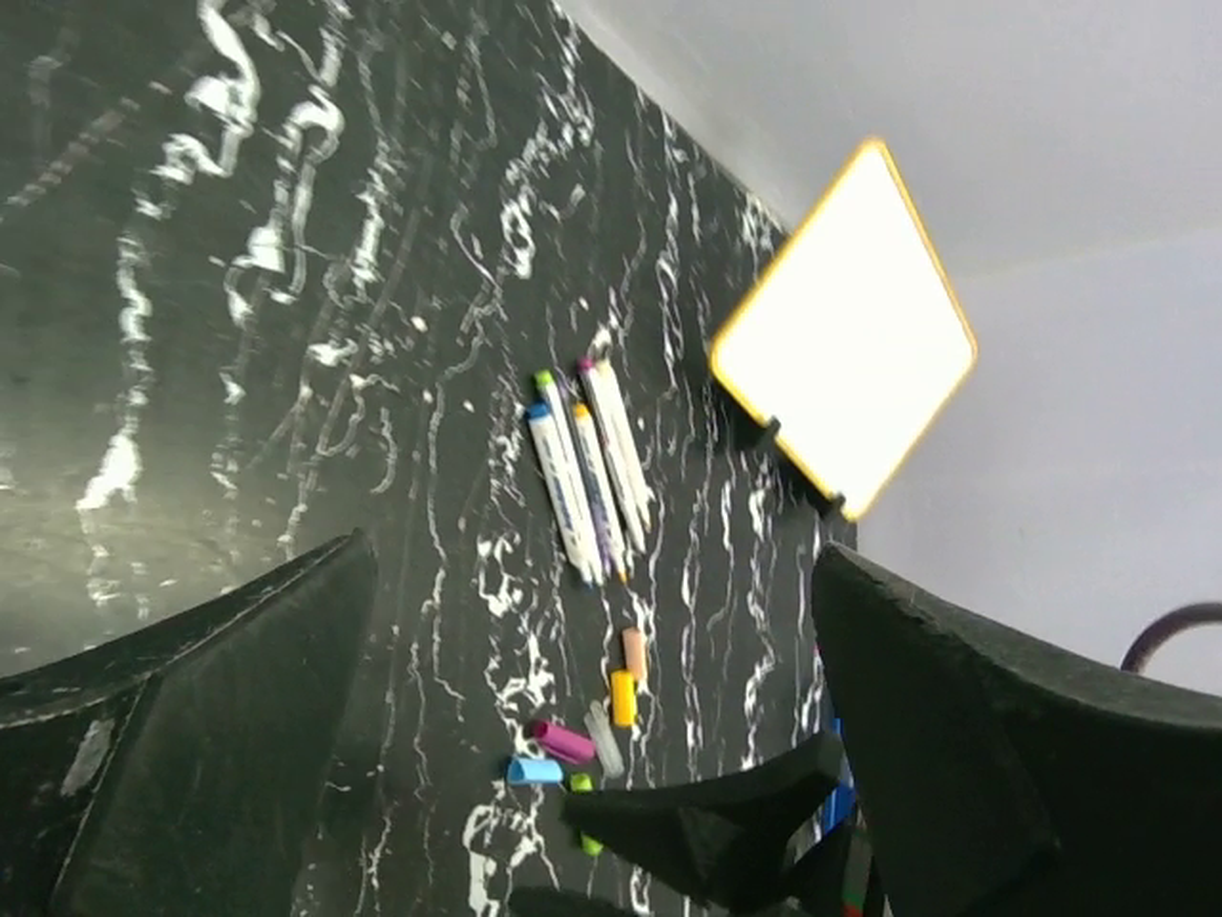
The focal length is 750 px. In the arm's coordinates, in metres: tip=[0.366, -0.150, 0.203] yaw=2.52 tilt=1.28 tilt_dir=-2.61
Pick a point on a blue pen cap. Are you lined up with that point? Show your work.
Blue pen cap: at (527, 772)
Going straight down, the gripper lands at: (163, 579)
Error right in the image ~ 0.181 m
Error up in the image ~ -0.090 m
Image right, in the arm's axes = (cos(yaw), sin(yaw)) = (cos(2.52), sin(2.52)) = (-0.813, 0.582)
Image up, in the arm's axes = (-sin(yaw), cos(yaw)) = (-0.582, -0.813)
Move = error right * image right + error up * image up = 0.181 * (-0.813, 0.582) + (-0.090) * (-0.582, -0.813) = (-0.095, 0.179) m
Goal = tip + move = (0.366, -0.150) + (-0.095, 0.179) = (0.271, 0.029) m
Length of the move = sqrt((-0.095)**2 + 0.179**2) = 0.203 m
Lined up (within 0.02 m)? 0.203 >= 0.02, so no
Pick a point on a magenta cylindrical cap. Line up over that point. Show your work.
Magenta cylindrical cap: at (562, 744)
Going straight down, the gripper lands at: (163, 579)
Error right in the image ~ 0.206 m
Error up in the image ~ -0.080 m
Image right, in the arm's axes = (cos(yaw), sin(yaw)) = (cos(2.52), sin(2.52)) = (-0.813, 0.582)
Image up, in the arm's axes = (-sin(yaw), cos(yaw)) = (-0.582, -0.813)
Move = error right * image right + error up * image up = 0.206 * (-0.813, 0.582) + (-0.080) * (-0.582, -0.813) = (-0.121, 0.185) m
Goal = tip + move = (0.366, -0.150) + (-0.121, 0.185) = (0.245, 0.035) m
Length of the move = sqrt((-0.121)**2 + 0.185**2) = 0.221 m
Lined up before moving (within 0.02 m)? 0.221 >= 0.02, so no
